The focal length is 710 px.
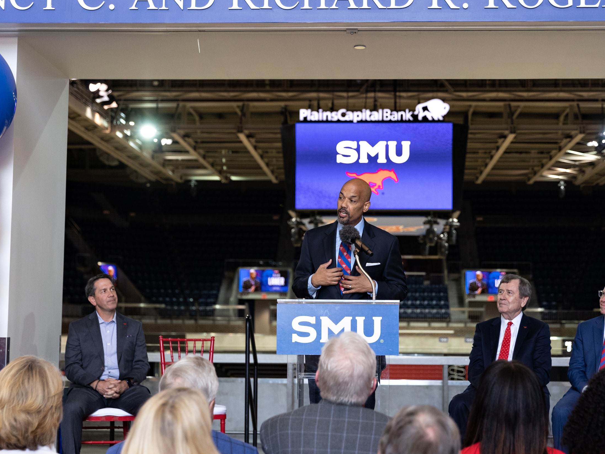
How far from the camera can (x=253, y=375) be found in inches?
298

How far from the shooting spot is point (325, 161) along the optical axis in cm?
775

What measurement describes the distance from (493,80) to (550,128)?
1.75 metres

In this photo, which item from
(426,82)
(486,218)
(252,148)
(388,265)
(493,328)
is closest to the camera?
(388,265)

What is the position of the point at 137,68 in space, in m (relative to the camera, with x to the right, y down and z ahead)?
(-1.18, -1.14, 5.11)

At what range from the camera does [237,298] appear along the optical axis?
62.8 feet

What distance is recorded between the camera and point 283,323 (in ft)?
11.1

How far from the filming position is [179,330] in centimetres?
1589

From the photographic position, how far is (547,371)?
4.37 m

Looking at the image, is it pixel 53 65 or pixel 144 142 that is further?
pixel 144 142

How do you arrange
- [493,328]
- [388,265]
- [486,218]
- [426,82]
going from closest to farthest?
[388,265], [493,328], [426,82], [486,218]

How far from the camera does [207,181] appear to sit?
22.6m

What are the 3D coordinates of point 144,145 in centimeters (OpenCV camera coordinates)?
(-326, -169, 1479)

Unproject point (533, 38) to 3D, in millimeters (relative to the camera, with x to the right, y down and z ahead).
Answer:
(1447, -1177, 4361)

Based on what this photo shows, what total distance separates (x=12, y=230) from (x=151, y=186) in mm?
17929

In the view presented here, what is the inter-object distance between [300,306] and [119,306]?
11.8 meters

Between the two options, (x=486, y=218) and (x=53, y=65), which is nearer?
(x=53, y=65)

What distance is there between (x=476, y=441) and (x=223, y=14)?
3.00 meters

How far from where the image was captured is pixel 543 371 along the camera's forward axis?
14.1ft

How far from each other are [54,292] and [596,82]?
8.69 m

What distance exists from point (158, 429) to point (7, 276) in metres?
3.08

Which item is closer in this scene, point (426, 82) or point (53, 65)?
point (53, 65)

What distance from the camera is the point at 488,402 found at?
2110mm
